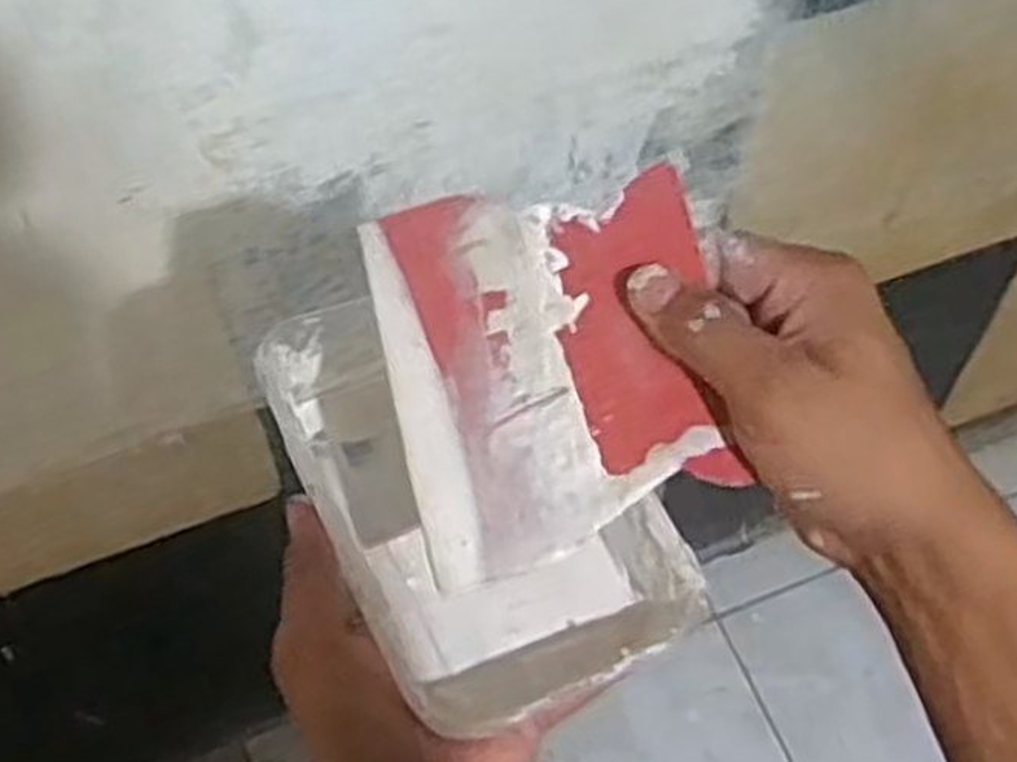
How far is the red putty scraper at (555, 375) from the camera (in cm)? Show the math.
Opposite edges: (450, 196), (531, 567)
Physical span ≈ 12.3 cm
Span in pixels = √((531 − 450)² + (567 − 196)²) = 380 px
Focal length ≈ 1220 px
Distance from the camera = focal length × physical span / span in pixels = 1220 × 12.3 / 380 = 39.5 cm
